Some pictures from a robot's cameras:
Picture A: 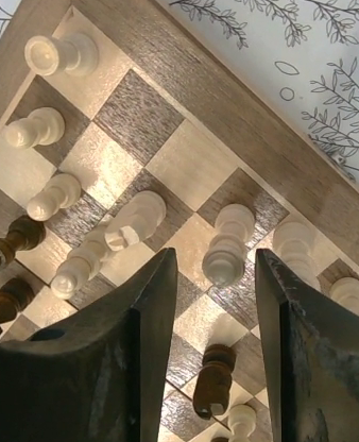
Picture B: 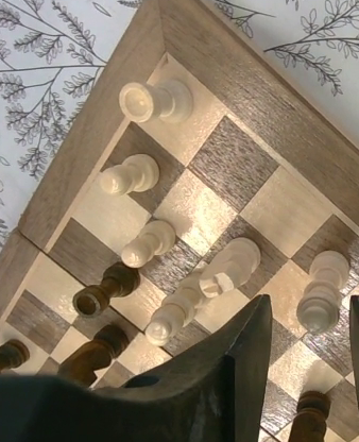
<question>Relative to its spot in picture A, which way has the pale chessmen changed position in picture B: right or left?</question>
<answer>Right.</answer>
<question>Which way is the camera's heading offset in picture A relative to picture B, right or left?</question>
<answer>Right.</answer>
